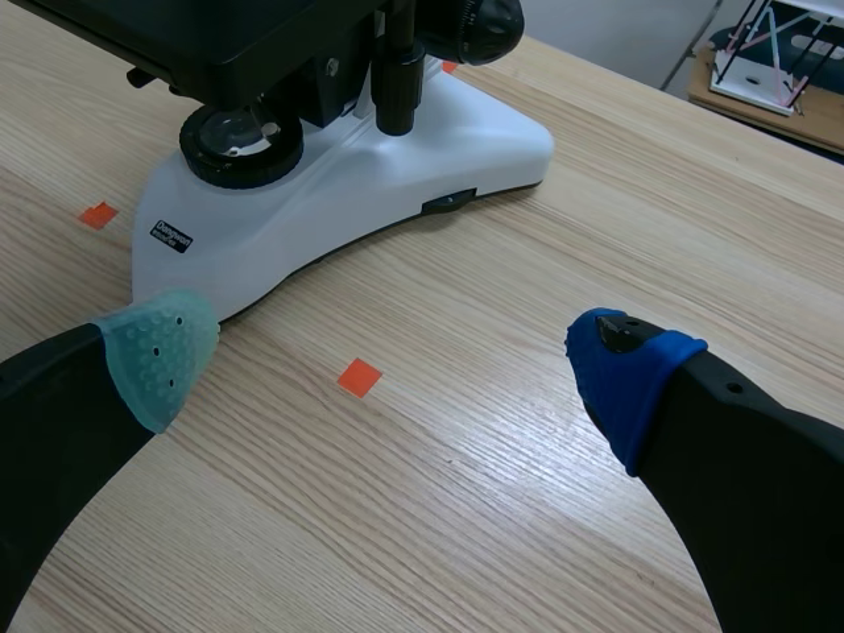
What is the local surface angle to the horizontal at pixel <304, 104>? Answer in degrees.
About 78 deg
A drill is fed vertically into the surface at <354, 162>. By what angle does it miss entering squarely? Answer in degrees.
About 27 deg
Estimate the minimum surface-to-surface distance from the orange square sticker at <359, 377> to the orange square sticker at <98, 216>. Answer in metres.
About 0.195 metres
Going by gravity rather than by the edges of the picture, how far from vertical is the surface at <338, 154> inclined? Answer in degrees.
About 63 deg
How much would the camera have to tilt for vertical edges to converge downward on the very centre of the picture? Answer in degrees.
About 31 deg
